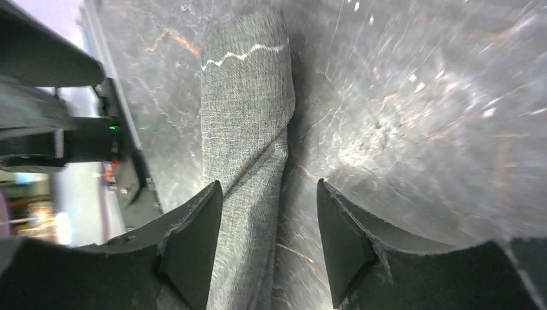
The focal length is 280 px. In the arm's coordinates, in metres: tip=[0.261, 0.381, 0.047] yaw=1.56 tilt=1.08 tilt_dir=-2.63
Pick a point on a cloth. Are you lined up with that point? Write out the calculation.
Cloth: at (248, 90)
Spot straight below the gripper: (316, 180)
Error right in the image ≈ -0.029 m
Error up in the image ≈ 0.058 m
Image right, in the arm's axes = (cos(yaw), sin(yaw)) = (cos(1.56), sin(1.56)) = (0.011, 1.000)
Image up, in the arm's axes = (-sin(yaw), cos(yaw)) = (-1.000, 0.011)
Move = error right × image right + error up × image up = -0.029 × (0.011, 1.000) + 0.058 × (-1.000, 0.011) = (-0.058, -0.028) m
New position = tip + move = (0.261, 0.381) + (-0.058, -0.028) = (0.203, 0.353) m
Distance to move = √((-0.058)² + (-0.028)²) = 0.064 m
Lined up (within 0.02 m)? 0.064 ≥ 0.02, so no
